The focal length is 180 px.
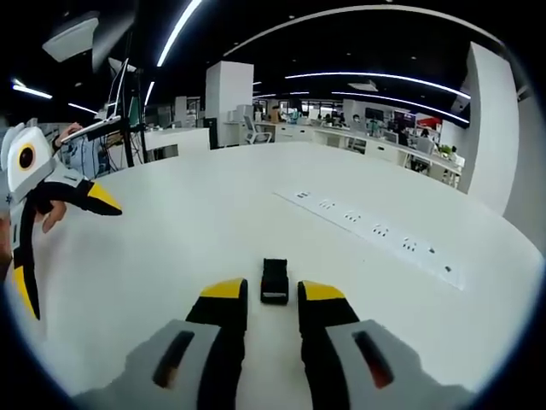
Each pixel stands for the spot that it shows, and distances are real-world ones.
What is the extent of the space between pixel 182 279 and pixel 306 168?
0.36 metres

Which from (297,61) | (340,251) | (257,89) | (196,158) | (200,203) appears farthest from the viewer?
(257,89)

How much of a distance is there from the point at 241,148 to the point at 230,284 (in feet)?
1.98

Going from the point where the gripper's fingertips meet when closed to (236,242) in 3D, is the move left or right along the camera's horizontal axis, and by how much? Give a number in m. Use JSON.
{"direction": "left", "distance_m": 0.047}

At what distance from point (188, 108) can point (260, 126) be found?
304.8cm

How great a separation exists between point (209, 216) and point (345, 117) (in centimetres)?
515.5

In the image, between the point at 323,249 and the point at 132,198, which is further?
the point at 132,198

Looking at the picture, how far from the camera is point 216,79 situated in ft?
12.55

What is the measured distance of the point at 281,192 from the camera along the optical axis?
0.29 m

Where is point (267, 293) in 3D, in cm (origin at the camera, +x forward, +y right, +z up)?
(11.6, -0.3, -6.4)

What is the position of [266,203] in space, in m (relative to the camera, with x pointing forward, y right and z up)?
(0.250, -0.008, 0.000)

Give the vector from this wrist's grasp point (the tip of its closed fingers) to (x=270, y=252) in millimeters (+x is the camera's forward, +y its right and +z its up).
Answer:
(36, -13, 10)

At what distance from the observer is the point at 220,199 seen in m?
0.26

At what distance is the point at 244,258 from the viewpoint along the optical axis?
6.10 inches

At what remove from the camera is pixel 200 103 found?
4.73 meters

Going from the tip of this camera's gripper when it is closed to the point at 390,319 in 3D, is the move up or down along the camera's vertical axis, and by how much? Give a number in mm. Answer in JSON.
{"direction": "down", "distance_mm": 31}

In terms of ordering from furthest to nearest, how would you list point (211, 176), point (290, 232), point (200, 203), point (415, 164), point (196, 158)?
point (415, 164)
point (196, 158)
point (211, 176)
point (200, 203)
point (290, 232)

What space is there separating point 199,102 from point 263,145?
5.49 metres

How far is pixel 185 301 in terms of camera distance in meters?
0.11

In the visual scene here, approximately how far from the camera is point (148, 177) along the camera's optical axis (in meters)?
0.35

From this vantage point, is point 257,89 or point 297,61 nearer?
point 297,61

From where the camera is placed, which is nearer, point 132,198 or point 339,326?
point 339,326

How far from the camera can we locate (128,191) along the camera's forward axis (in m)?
0.28

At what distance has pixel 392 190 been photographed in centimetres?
32.4

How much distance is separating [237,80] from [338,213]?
513.6 centimetres

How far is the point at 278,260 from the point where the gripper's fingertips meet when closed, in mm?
19

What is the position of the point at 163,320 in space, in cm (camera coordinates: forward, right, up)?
(8.8, -7.6, -8.2)
